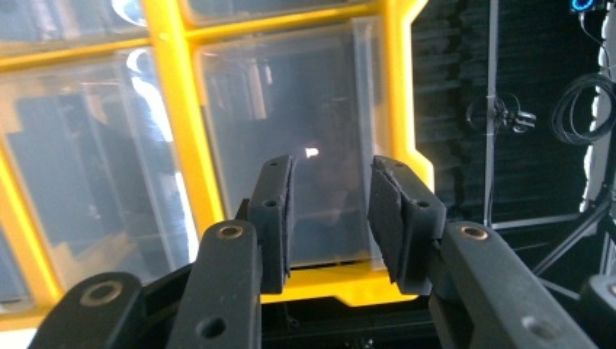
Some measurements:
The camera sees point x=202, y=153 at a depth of 6 in.
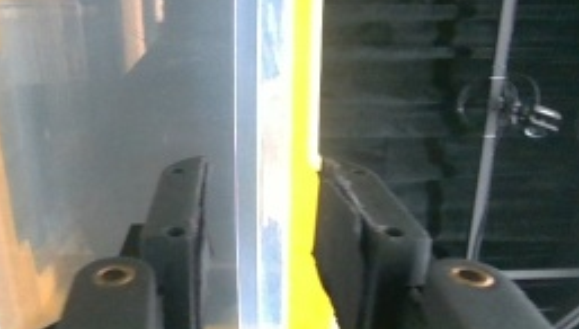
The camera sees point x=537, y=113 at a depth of 82 in.
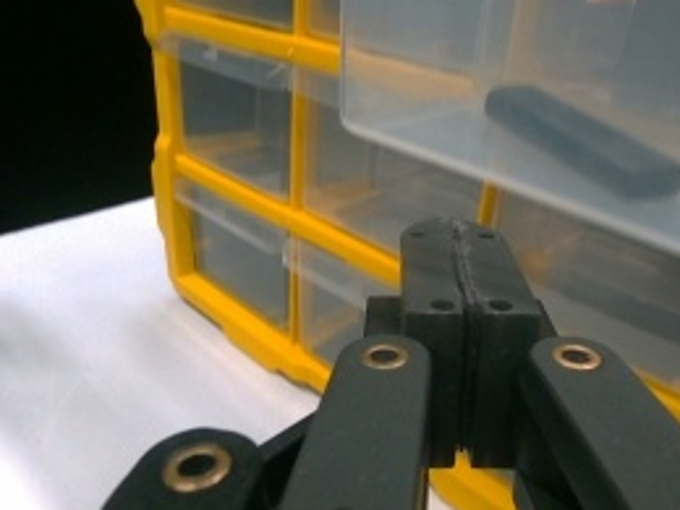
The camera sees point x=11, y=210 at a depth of 44 in.
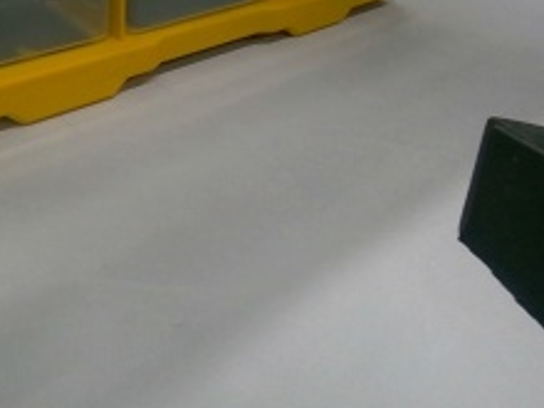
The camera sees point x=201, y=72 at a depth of 11 in.
